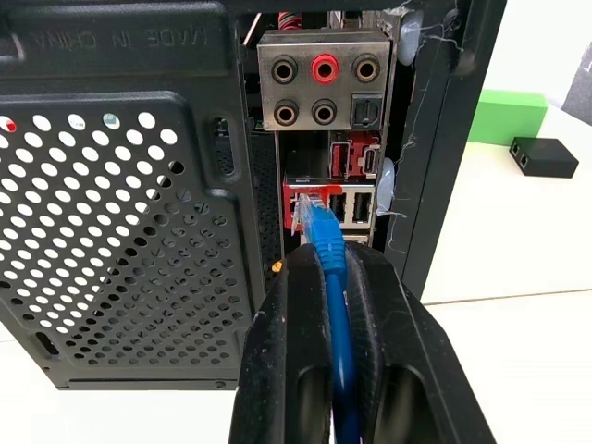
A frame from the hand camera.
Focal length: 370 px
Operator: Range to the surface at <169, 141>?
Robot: 11.7 cm
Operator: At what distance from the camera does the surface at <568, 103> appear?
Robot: 58.5 cm
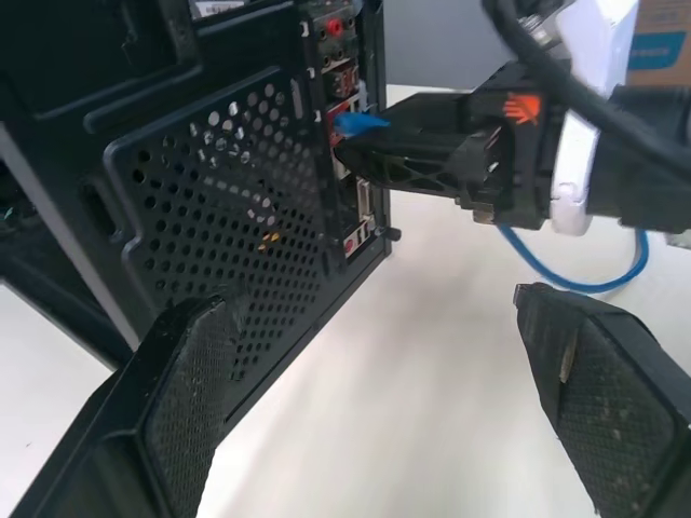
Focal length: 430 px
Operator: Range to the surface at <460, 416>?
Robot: 22.7 cm
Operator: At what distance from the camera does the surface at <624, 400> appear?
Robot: 6.4 cm
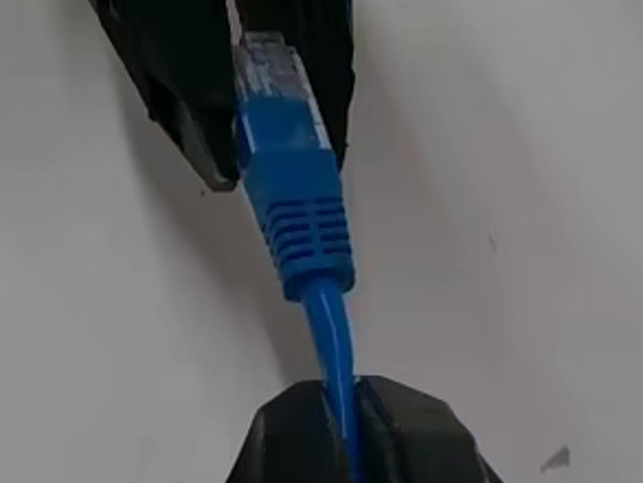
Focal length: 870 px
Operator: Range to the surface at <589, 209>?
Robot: 19.0 cm
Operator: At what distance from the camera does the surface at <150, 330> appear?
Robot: 15.4 cm
